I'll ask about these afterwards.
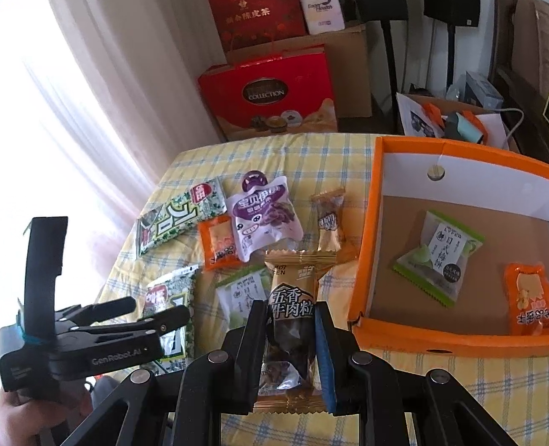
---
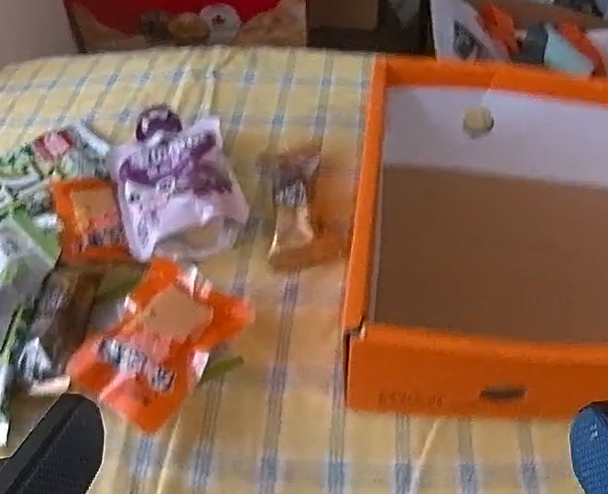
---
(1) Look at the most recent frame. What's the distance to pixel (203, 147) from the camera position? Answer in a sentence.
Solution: I'd say 33.7 cm.
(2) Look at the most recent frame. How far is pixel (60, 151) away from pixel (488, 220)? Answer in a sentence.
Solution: They're about 28.2 cm apart.
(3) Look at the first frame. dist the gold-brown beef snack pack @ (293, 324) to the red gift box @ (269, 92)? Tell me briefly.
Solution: 59.9 cm
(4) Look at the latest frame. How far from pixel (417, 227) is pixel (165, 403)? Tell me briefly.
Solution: Around 17.0 cm.
